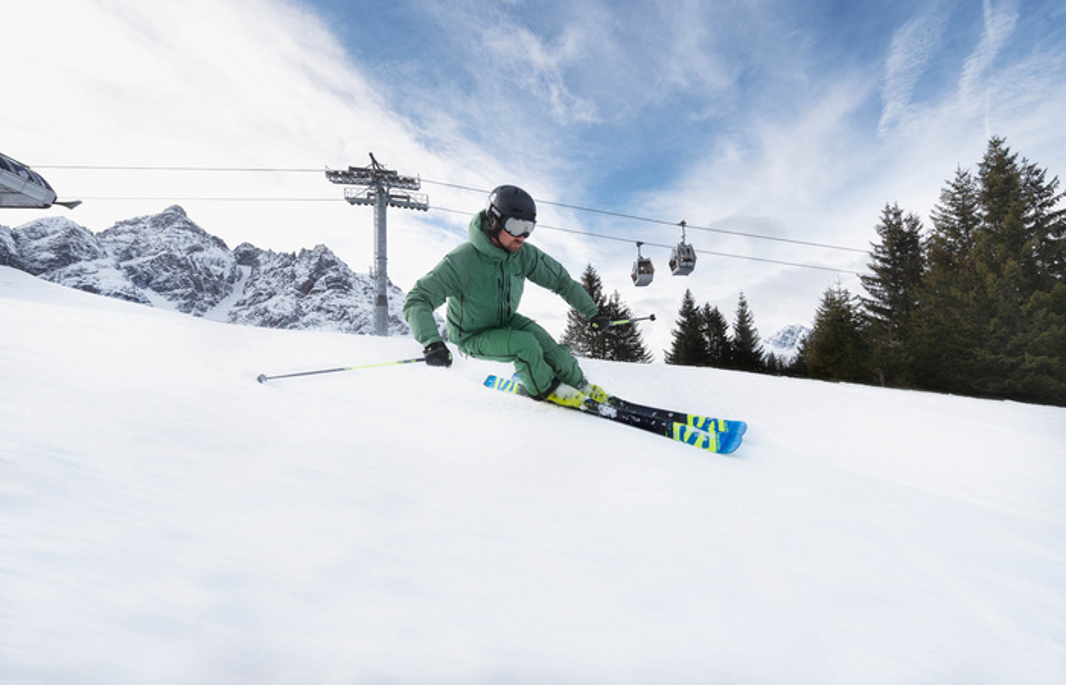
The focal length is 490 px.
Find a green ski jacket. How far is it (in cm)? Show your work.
Position in the image: (485, 288)
Edge pixels: (404, 305), (565, 270)
Size in the image = sqrt((565 - 404)**2 + (305 - 270)**2) = 165 px
Actual size ~ 93.5 cm
Depth = focal length * actual size / size in the image = 490 * 93.5 / 165 = 277.7 cm
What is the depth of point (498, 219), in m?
2.638
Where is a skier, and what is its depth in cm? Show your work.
Position in the image: (497, 302)
Edge pixels: (469, 226), (567, 405)
Size in the image = sqrt((567 - 469)**2 + (405 - 226)**2) = 204 px
Actual size ~ 115.2 cm
Depth = focal length * actual size / size in the image = 490 * 115.2 / 204 = 276.7 cm
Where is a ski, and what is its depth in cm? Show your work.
Position in the image: (637, 419)
Edge pixels: (485, 379), (737, 446)
Size in the image = sqrt((737 - 485)**2 + (446 - 379)**2) = 261 px
Actual size ~ 138.7 cm
Depth = focal length * actual size / size in the image = 490 * 138.7 / 261 = 260.4 cm
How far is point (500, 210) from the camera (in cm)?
263.0
